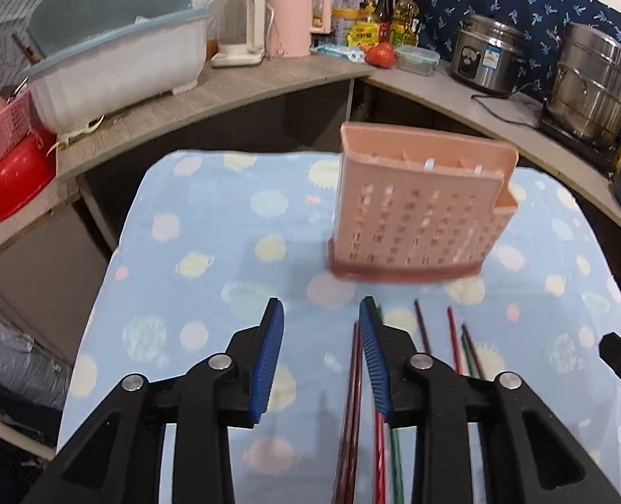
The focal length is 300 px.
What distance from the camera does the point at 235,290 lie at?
0.990 feet

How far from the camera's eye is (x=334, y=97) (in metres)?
0.822

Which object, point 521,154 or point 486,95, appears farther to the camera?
point 486,95

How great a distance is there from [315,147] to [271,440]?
969mm

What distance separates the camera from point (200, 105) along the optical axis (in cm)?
48.6

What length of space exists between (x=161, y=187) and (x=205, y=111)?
0.610 feet

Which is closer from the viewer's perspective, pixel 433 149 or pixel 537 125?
pixel 433 149

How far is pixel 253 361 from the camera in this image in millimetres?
85

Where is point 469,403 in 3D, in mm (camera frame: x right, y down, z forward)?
(42, 42, 65)

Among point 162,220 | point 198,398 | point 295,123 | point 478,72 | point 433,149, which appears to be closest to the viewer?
point 198,398

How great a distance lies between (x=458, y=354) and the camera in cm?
25.6

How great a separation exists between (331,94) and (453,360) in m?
0.824

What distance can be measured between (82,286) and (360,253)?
24.53 inches

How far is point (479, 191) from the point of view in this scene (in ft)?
0.715

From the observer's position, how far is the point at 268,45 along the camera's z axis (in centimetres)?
71.4

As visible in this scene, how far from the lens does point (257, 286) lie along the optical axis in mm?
306

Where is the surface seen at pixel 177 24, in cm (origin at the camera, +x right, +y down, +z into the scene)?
(-25.7, -41.8, 39.9)
